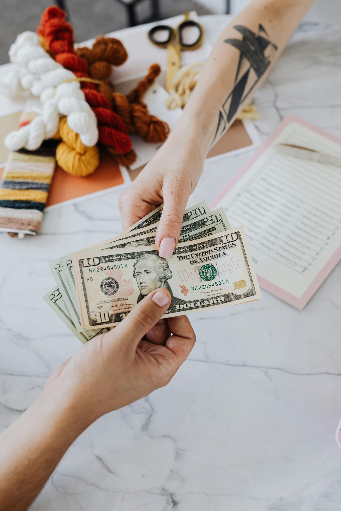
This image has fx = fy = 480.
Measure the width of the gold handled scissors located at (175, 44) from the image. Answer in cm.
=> Roughly 7.0 cm
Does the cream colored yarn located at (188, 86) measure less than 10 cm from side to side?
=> Yes
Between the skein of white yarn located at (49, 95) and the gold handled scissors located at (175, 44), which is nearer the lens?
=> The skein of white yarn
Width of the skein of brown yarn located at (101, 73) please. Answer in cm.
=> Roughly 5.2 cm
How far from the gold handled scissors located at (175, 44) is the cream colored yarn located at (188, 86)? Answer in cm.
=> Roughly 8.3 cm
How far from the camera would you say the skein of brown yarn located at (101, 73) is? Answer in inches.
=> Roughly 24.2 in
